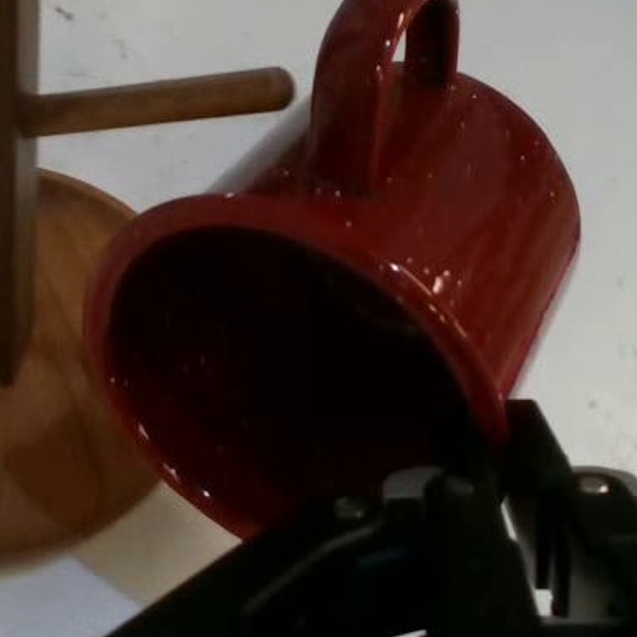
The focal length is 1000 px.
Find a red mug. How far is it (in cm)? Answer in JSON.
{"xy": [294, 324], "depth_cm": 24.7}
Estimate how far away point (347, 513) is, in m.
0.135
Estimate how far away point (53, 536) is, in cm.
31.7
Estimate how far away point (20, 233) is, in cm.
27.7
